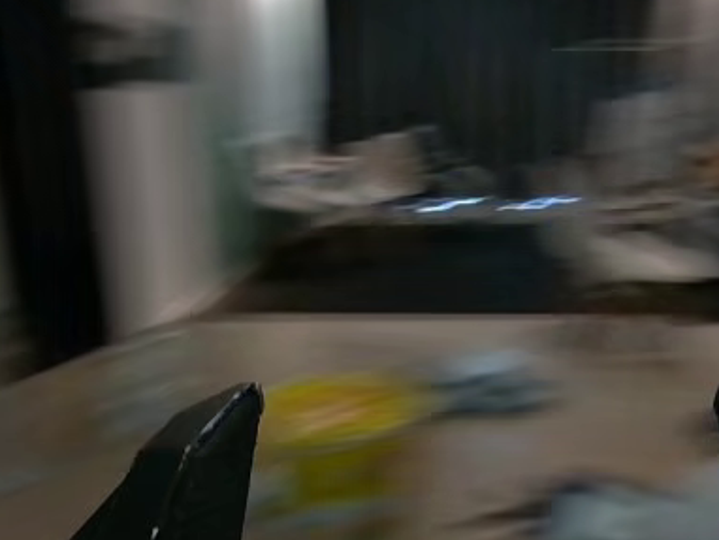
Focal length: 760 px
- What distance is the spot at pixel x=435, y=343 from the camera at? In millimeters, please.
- 888 millimeters
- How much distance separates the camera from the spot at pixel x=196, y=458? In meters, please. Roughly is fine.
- 0.08 meters
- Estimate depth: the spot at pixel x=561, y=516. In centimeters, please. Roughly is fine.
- 44 centimeters
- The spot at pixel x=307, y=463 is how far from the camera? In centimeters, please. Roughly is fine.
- 38 centimeters
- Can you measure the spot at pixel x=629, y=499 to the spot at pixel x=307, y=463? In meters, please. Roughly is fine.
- 0.21 meters
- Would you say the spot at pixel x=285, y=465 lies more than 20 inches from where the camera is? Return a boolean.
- false
